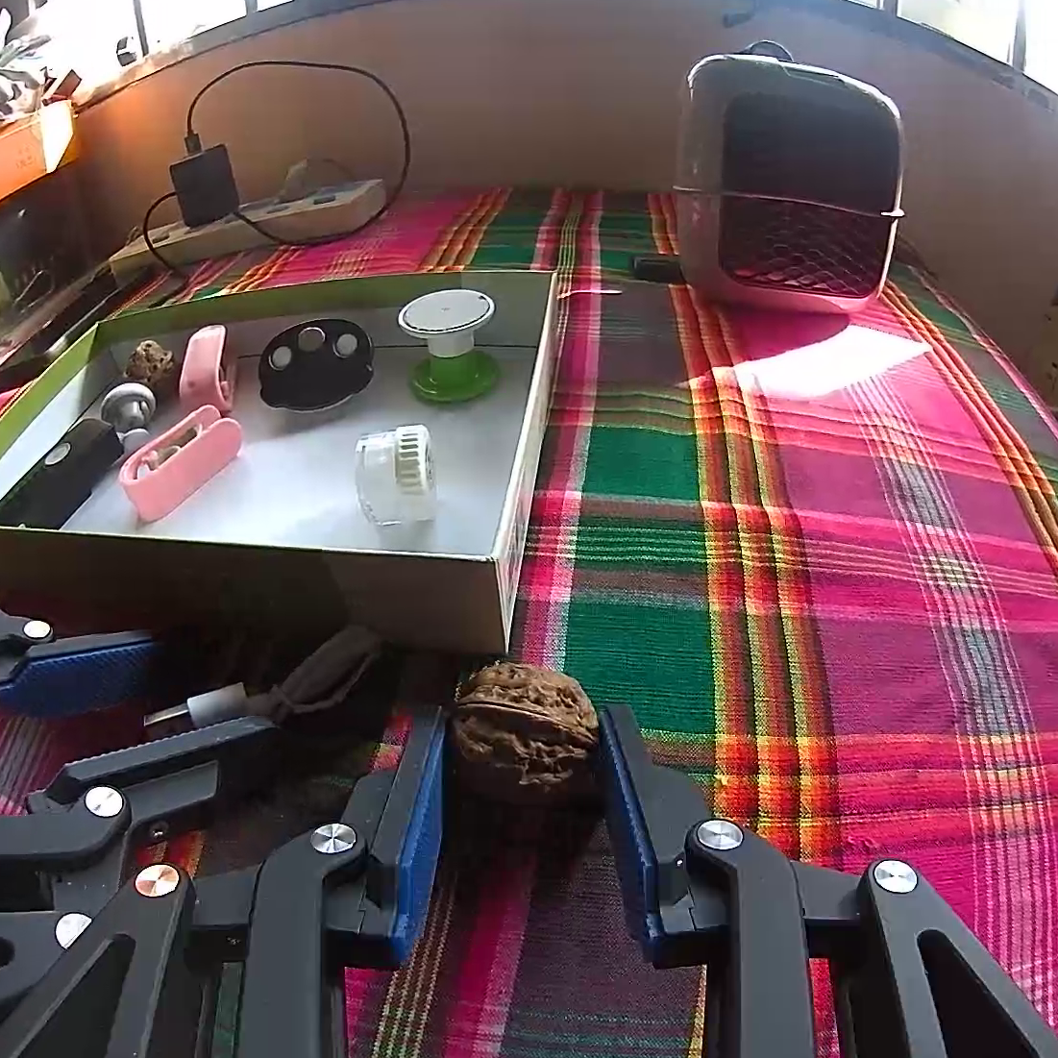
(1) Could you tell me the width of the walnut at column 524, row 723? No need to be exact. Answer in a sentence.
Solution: The real-world width of the walnut at column 524, row 723 is close to 28 mm.
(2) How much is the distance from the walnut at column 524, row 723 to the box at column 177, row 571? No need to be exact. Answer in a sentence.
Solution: The straight-line distance between the walnut at column 524, row 723 and the box at column 177, row 571 is 97 mm.
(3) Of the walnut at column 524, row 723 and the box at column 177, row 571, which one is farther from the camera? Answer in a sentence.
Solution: Of the box at column 177, row 571 and the walnut at column 524, row 723, the one sitting further away is the box.
